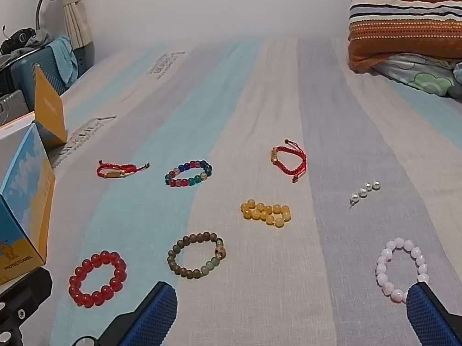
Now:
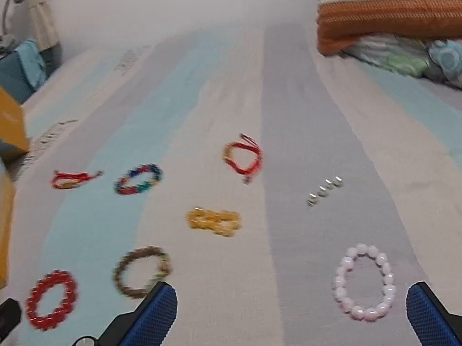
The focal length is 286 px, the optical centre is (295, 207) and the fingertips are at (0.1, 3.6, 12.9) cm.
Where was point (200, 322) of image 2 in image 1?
[253, 300]
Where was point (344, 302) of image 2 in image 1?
[385, 287]
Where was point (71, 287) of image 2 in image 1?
[120, 267]
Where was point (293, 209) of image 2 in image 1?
[337, 206]
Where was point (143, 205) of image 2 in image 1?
[194, 196]
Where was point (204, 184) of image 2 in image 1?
[253, 181]
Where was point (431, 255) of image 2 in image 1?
[457, 251]
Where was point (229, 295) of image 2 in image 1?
[282, 277]
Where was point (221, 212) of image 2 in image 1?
[272, 205]
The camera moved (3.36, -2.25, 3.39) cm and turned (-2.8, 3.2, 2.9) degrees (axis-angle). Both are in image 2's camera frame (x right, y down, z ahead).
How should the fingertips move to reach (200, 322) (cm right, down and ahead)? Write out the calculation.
In image 1: (253, 300)
Lens distortion: too large to triangulate
Depth ≈ 22.0 cm
Right of the camera ≈ -8.1 cm
Down from the camera ≈ 9.9 cm
From the fingertips = (right, down, depth) - fingertips = (-8.1, 9.9, 22.0) - (0.1, 3.6, 12.9) = (-8.2, 6.3, 9.1) cm
Between the fingers? no
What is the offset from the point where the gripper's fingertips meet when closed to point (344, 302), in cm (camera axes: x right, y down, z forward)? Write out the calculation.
In image 1: (385, 287)
Lens distortion: small
Without the rotation = (385, 287) rotated by (2.8, -3.2, -2.9) degrees = (370, 267)
Disparity in y = 267 - 302 = -35 px
Pixels from centre = 267 - 207 = 60 px
Depth = (focal length * move down - pixels from centre * move ahead) / disparity = (286 * (-2.25) - 60 * 3.39) / (-35) = (-643.5 - 203.4) / (-35) = -846.9 / (-35) = 24.2 cm
Right of the camera ≈ 4.4 cm
Down from the camera ≈ 8.5 cm
From the fingertips = (right, down, depth) - fingertips = (4.4, 8.5, 24.2) - (0.1, 3.6, 12.9) = (4.3, 4.9, 11.3) cm
Between the fingers? no
